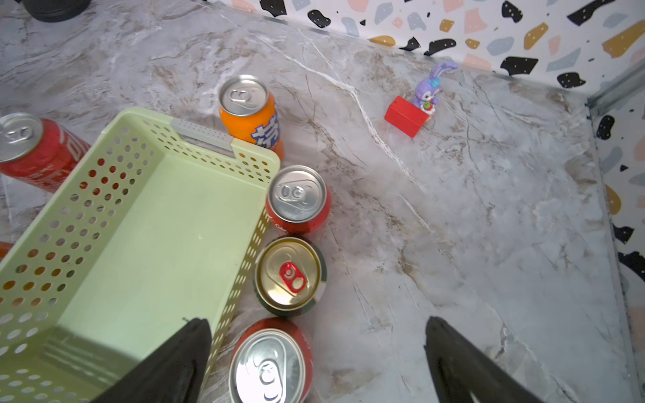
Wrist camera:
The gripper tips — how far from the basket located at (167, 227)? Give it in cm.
29.4 cm
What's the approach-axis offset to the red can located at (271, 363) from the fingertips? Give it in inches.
1.4 in
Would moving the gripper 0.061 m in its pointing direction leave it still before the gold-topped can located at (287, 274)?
yes
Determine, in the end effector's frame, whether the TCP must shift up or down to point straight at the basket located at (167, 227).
down
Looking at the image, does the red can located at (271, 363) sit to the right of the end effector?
no
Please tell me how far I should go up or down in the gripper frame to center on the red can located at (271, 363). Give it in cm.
8.5 cm down
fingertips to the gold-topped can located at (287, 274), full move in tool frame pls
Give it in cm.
2.6 cm left / 4.5 cm down / 7.8 cm forward
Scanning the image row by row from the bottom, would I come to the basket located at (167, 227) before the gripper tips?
no
